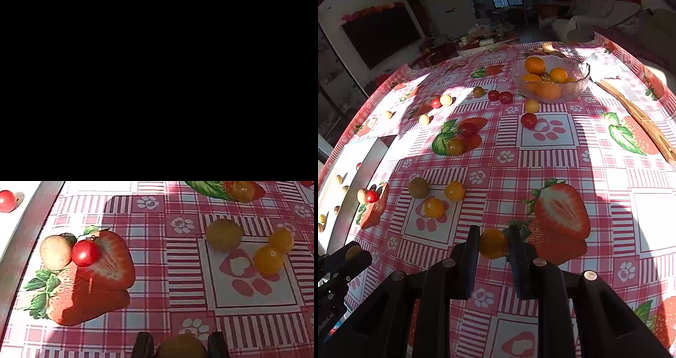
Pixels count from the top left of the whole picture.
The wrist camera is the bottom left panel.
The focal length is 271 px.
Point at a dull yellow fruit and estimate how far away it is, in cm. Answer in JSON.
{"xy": [223, 235], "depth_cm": 19.6}
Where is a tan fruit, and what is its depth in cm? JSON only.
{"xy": [55, 252], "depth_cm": 17.1}
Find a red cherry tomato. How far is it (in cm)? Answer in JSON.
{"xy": [5, 201], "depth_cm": 19.8}
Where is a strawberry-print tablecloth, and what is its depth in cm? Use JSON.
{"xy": [161, 216], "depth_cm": 22.6}
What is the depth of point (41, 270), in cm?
18.3
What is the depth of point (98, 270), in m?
0.189
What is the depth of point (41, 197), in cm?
19.5
